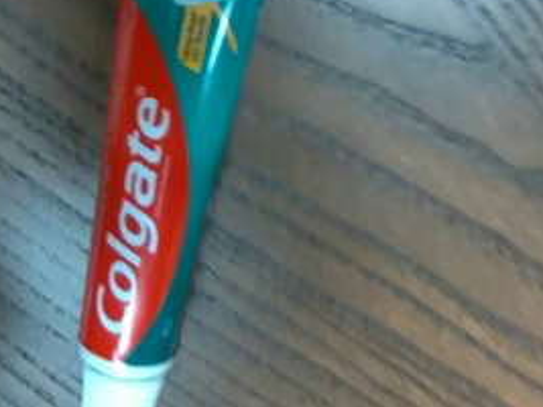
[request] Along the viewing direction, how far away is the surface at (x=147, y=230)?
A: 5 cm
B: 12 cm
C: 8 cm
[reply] B
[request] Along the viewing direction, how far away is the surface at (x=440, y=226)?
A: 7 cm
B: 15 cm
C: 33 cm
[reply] B
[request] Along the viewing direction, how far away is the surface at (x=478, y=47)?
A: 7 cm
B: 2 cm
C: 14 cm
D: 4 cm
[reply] C
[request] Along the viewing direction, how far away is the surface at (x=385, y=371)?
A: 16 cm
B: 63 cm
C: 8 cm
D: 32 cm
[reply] A
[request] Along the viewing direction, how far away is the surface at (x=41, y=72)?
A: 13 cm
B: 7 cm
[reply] A
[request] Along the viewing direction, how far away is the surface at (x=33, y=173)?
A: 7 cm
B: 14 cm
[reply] B
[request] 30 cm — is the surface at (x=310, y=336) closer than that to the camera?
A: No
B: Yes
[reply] B
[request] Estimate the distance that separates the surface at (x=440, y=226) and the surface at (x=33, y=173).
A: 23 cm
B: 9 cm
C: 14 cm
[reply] B
